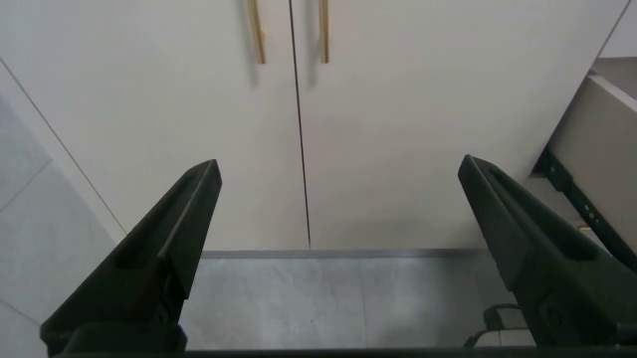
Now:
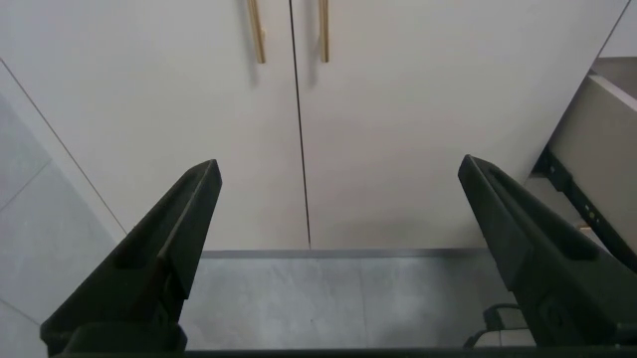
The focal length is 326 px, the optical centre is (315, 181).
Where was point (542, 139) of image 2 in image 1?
[542, 139]
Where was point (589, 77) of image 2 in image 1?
[589, 77]
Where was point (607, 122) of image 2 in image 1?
[607, 123]
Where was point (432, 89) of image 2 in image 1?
[432, 90]
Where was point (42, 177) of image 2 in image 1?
[42, 177]
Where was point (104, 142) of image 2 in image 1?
[103, 143]
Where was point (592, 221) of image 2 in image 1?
[592, 221]
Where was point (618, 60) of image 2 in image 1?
[618, 60]
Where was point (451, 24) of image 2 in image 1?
[451, 24]
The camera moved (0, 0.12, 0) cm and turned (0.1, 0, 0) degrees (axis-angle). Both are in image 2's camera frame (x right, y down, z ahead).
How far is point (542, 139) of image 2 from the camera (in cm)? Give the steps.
In image 1: (542, 139)
Lens distortion: small
Corrected for the turn = (542, 139) rotated by (-0.1, 0, 0) degrees = (542, 140)
Shift in y = 140 − 139 = 1 px, too small to triangulate
Depth ≈ 50.8 cm
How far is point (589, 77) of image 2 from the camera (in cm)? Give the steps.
In image 1: (589, 77)
Lens distortion: small
Corrected for the turn = (589, 77) rotated by (-0.1, 0, 0) degrees = (589, 78)
Shift in y = 78 − 77 = 1 px, too small to triangulate
Depth ≈ 44.9 cm
